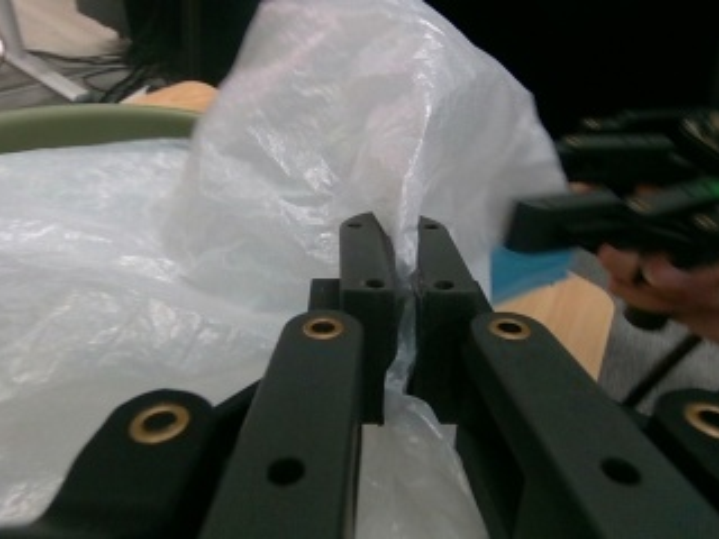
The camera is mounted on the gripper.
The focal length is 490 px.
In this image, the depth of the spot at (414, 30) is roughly 6 inches.
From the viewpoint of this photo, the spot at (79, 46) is 76 inches away.
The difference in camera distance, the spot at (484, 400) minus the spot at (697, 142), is -5 inches.
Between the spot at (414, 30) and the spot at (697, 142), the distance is 5 inches.
